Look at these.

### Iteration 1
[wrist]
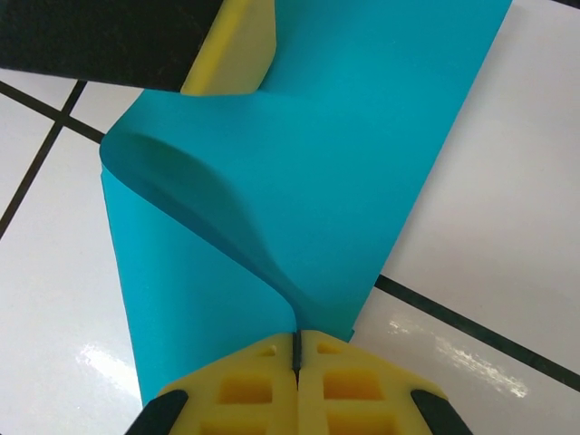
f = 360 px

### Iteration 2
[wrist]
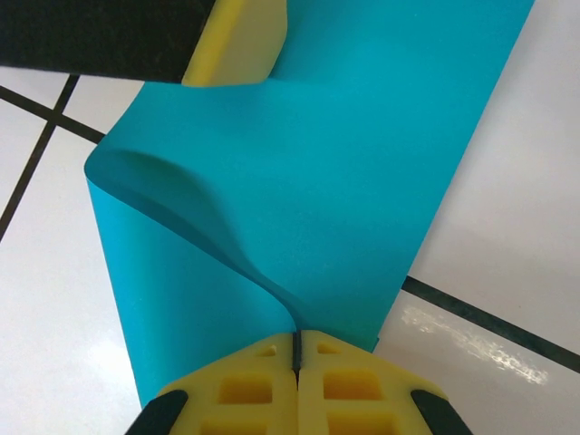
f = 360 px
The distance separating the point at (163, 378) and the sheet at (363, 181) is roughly 7.6 centimetres.
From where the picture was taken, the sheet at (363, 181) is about 9.5 centimetres away.
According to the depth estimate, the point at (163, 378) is 9.7 centimetres from the camera.
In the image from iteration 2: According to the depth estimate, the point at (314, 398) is 6.1 centimetres from the camera.
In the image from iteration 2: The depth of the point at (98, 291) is 10.8 centimetres.
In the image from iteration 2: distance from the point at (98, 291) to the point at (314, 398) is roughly 7.9 centimetres
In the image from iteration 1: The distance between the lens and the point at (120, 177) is 11.2 centimetres.
